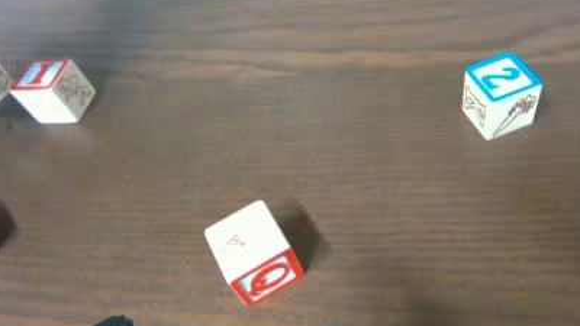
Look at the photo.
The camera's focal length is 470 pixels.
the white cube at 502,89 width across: 0.042m.
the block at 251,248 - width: 0.030m.
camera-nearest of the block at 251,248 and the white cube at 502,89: The block.
